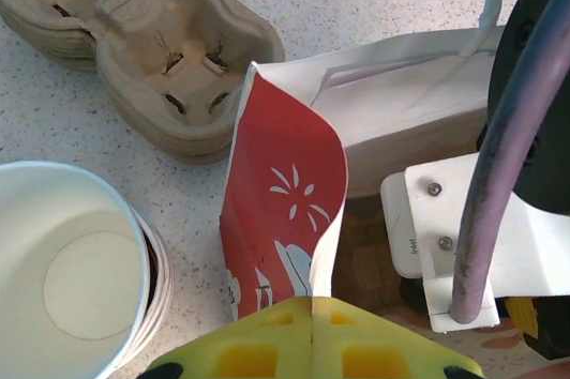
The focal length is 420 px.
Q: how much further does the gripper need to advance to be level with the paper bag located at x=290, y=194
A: 30mm
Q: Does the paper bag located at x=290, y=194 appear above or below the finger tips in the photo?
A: above
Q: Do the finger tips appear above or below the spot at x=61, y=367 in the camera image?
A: above
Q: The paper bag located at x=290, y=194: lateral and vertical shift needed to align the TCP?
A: left 6mm; up 14mm
